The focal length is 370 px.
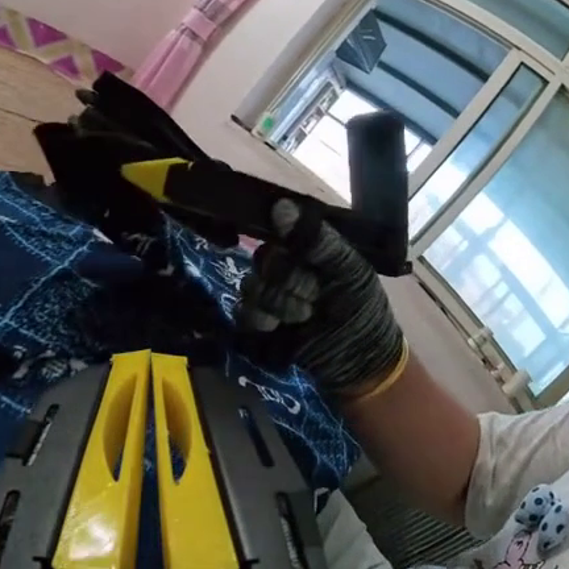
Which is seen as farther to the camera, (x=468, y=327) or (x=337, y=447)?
(x=468, y=327)

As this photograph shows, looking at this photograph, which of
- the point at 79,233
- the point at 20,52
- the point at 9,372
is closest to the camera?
the point at 9,372

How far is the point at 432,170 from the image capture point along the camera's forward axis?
184.6 cm

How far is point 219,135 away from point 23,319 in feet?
6.752

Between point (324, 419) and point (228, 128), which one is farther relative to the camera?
point (228, 128)

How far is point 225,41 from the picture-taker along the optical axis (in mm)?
2178

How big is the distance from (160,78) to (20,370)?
94.44 inches

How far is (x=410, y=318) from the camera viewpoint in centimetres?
168.8

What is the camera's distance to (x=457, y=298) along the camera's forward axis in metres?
1.731

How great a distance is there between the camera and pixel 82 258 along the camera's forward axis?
0.401 meters

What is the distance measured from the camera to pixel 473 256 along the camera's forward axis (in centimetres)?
178.3

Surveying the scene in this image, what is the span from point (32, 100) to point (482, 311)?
1.999 meters

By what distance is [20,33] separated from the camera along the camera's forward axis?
1.553 metres

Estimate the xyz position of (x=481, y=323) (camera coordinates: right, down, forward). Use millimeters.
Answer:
(933, 141, 1676)

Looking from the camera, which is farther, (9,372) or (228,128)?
(228,128)

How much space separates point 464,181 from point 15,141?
188.8 cm

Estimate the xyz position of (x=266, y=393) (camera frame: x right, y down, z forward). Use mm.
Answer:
(-21, 146, 495)

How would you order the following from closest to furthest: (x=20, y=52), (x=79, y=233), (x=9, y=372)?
(x=9, y=372) < (x=79, y=233) < (x=20, y=52)

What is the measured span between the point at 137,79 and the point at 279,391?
92.05 inches

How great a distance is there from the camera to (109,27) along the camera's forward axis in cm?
190.9

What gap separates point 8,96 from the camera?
0.773 m

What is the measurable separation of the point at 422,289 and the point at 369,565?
1262mm

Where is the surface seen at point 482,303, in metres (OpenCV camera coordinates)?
(0.973, 0.055, 1.746)
